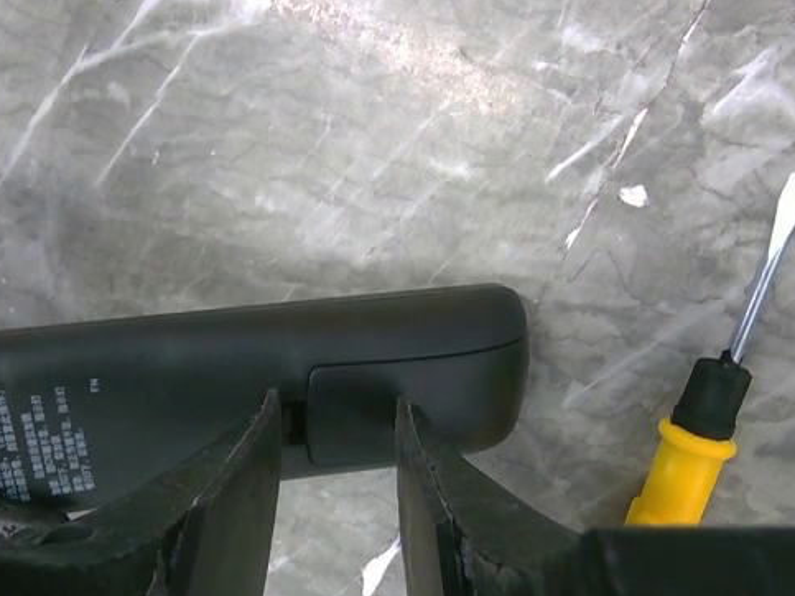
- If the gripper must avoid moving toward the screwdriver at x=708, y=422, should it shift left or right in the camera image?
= left
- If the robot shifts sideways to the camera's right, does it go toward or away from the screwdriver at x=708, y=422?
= toward
